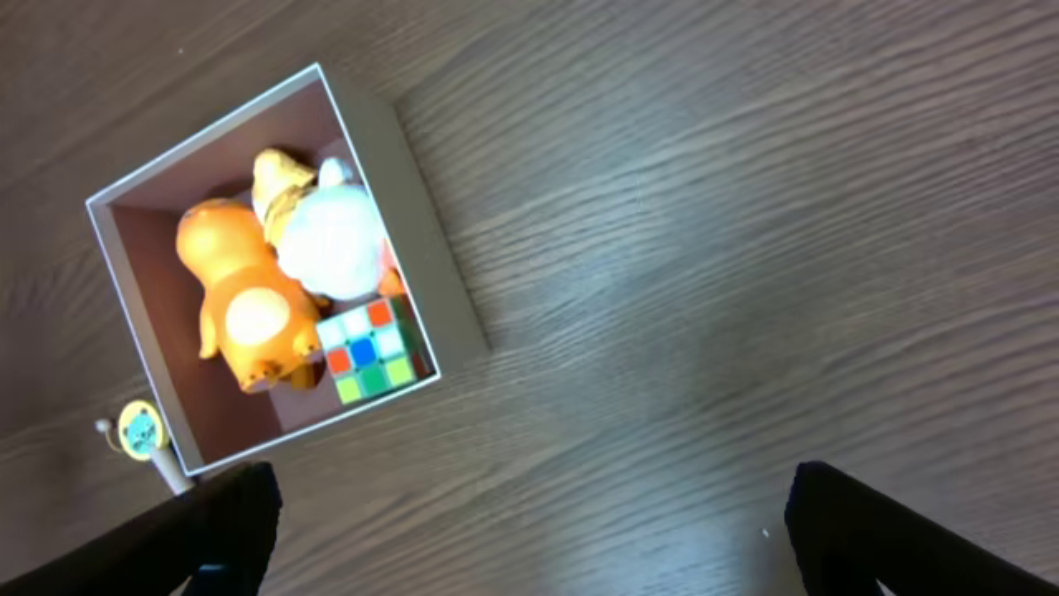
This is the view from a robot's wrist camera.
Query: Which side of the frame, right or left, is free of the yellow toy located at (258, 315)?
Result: right
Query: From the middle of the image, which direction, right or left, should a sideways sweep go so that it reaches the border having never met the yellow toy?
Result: right
